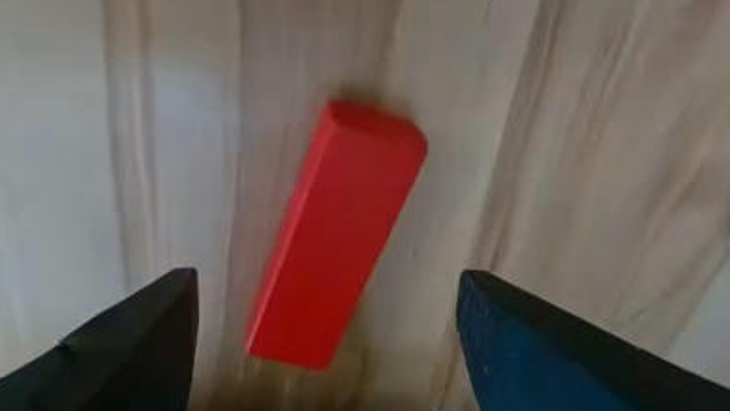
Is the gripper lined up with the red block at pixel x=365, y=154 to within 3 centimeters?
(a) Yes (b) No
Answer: a
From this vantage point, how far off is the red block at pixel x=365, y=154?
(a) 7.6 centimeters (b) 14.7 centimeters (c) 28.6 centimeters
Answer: b
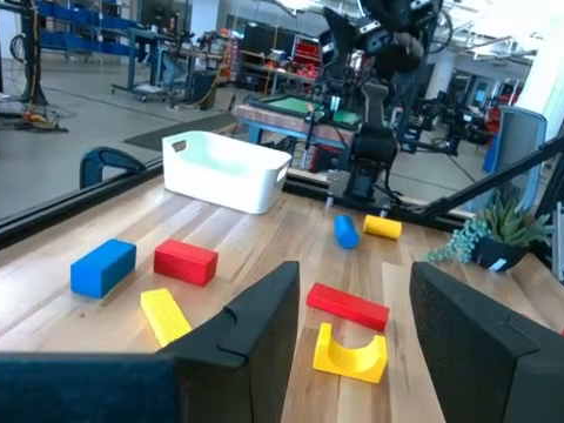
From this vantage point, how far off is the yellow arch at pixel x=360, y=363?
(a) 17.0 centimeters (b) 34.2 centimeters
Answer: b
